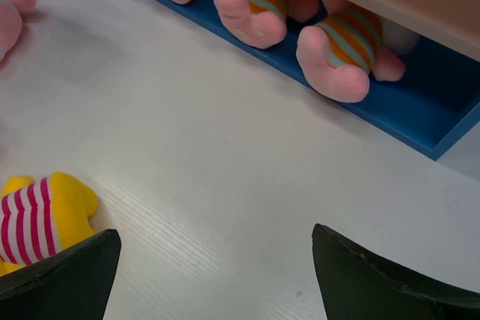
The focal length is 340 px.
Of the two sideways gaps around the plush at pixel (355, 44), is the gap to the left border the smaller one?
no
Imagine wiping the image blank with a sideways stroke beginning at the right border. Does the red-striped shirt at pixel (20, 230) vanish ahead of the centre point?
no
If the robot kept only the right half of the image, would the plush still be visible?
yes
